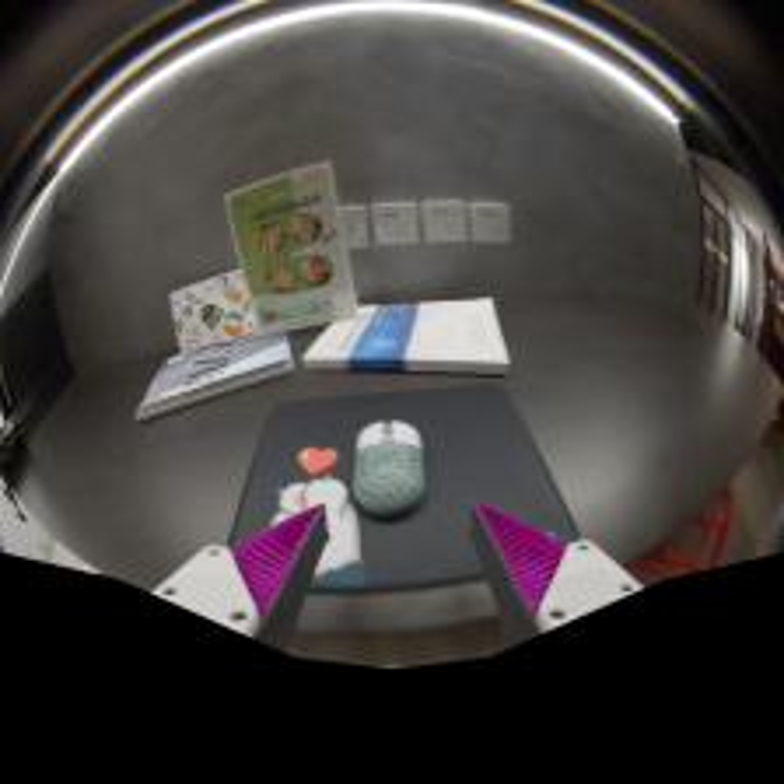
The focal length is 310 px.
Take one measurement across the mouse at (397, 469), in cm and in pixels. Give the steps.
True size ~ 5.6 cm
Endpoints: (355, 469), (421, 469)
Size in the image = 421 - 355 = 66 px
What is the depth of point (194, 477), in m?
0.28
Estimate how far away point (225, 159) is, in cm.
42.7
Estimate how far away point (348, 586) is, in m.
0.19
